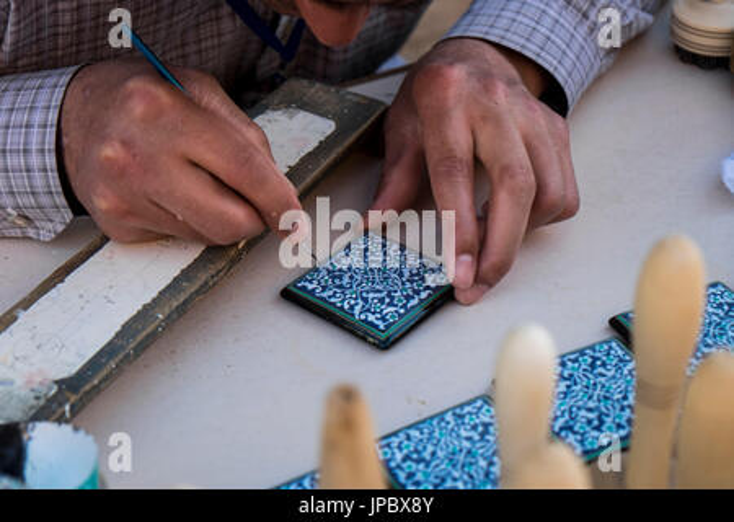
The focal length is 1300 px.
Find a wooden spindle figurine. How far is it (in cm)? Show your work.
Position in the image: (663, 354)
Edges: (646, 485), (679, 237)
Span in the image = √((679 − 646)² + (485 − 237)²) = 250 px
Actual span ≈ 9.5 cm
Depth = focal length × actual span / span in the image = 1300 × 9.5 / 250 = 49.4 cm
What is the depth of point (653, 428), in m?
0.524
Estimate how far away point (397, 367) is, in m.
0.630
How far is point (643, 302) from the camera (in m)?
0.485
